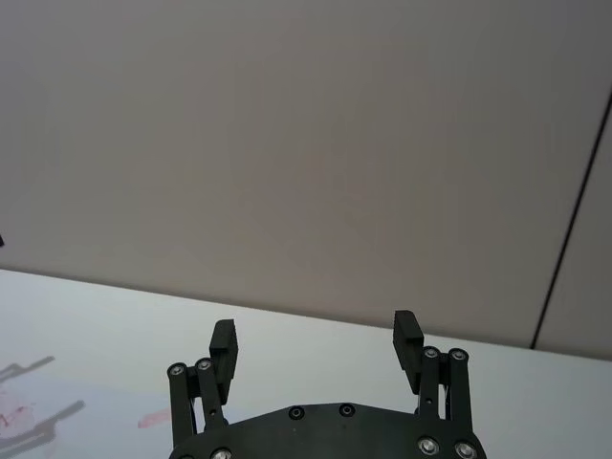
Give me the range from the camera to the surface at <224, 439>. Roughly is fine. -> 10 cm
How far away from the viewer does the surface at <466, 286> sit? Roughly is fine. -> 42 cm
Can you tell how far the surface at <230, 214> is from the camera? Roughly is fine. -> 44 cm
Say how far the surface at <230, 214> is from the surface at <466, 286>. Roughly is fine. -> 28 cm
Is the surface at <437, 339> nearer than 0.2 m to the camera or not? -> No
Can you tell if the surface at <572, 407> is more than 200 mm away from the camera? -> Yes
